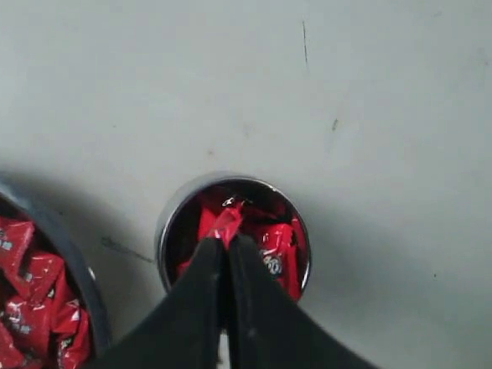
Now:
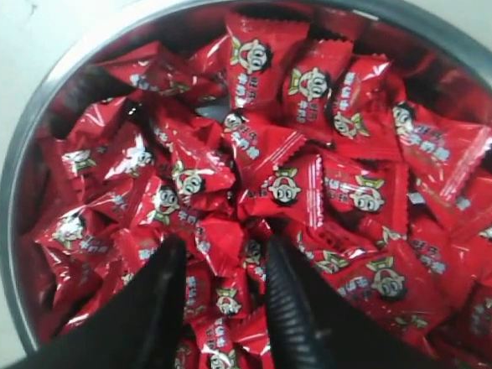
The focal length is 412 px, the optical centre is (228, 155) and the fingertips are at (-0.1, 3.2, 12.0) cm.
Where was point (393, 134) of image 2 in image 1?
out of view
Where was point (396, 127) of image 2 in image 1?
out of view
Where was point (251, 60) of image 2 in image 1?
out of view
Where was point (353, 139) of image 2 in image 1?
out of view
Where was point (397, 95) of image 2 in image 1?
out of view
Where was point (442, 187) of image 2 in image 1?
[12, 269]
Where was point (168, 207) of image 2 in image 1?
out of view
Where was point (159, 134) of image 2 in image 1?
out of view
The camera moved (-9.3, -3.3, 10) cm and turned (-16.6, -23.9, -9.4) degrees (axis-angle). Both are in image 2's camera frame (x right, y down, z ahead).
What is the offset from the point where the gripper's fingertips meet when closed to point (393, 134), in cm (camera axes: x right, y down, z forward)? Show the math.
Match in image 1: out of view, so can't triangulate
Depth ≈ 15.2 cm
Right of the camera = (x − centre x) × depth / focal length = (393 − 228) × 15.2 / 412 = 6.1 cm
Down from the camera = (y − centre y) × depth / focal length = (134 − 155) × 15.2 / 412 = -0.8 cm
Offset = (right, down, depth) − fingertips = (6.1, -0.8, 15.2) − (-0.1, 3.2, 12.0) = (6.2, -4.0, 3.2) cm
If I closed now, would that point be between the fingertips? no
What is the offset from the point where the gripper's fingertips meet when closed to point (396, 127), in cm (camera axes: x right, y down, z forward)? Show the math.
Match in image 1: out of view, so can't triangulate
Depth ≈ 15.3 cm
Right of the camera = (x − centre x) × depth / focal length = (396 − 228) × 15.3 / 412 = 6.2 cm
Down from the camera = (y − centre y) × depth / focal length = (127 − 155) × 15.3 / 412 = -1.0 cm
Offset = (right, down, depth) − fingertips = (6.2, -1.0, 15.3) − (-0.1, 3.2, 12.0) = (6.3, -4.2, 3.3) cm
If I closed now, would that point be between the fingertips? no
